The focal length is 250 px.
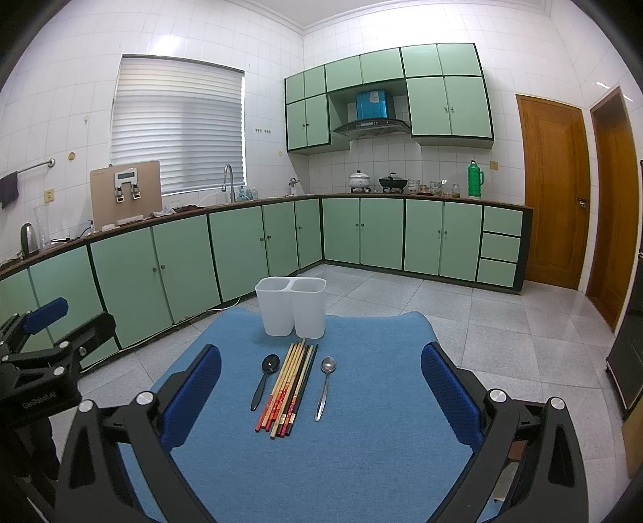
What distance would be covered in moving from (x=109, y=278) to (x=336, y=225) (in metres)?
2.16

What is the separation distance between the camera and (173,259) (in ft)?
4.54

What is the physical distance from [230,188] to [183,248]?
98.8 centimetres

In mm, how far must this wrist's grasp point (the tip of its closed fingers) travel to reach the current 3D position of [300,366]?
333

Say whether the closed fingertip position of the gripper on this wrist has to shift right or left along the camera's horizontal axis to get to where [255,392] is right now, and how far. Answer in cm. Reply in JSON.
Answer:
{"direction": "left", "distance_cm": 11.3}

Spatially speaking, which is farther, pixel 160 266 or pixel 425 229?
pixel 425 229

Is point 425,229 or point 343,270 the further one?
point 343,270

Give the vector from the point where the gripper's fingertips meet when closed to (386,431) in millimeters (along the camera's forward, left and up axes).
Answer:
(172, -93, -195)

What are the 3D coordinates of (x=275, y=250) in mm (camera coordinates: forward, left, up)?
(2136, 405, 203)

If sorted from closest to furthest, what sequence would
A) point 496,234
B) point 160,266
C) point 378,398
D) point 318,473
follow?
point 318,473, point 378,398, point 160,266, point 496,234

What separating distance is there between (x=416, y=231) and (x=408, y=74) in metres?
1.58

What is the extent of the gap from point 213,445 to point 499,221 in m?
2.23

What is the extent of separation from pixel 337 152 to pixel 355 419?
308.0cm

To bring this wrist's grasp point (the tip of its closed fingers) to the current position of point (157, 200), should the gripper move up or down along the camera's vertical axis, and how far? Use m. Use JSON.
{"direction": "up", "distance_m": 0.545}

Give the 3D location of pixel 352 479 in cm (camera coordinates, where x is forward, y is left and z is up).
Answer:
(22.9, -3.8, -25.8)

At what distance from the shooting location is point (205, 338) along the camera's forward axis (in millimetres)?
555

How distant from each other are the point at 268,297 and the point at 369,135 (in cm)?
261.1

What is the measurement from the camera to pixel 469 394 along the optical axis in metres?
0.07

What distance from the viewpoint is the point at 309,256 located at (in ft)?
8.51

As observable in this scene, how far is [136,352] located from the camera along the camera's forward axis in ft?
3.89

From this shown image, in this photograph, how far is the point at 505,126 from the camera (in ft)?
5.38

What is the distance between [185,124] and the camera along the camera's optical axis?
65.34 inches

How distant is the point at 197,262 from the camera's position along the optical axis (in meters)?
1.54

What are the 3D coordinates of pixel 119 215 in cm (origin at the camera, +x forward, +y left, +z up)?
(116.4, 131.2, 37.9)

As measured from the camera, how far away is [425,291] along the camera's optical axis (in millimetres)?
1948

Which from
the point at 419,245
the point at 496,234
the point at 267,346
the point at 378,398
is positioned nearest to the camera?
the point at 378,398

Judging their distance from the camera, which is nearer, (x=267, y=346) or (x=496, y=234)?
(x=267, y=346)
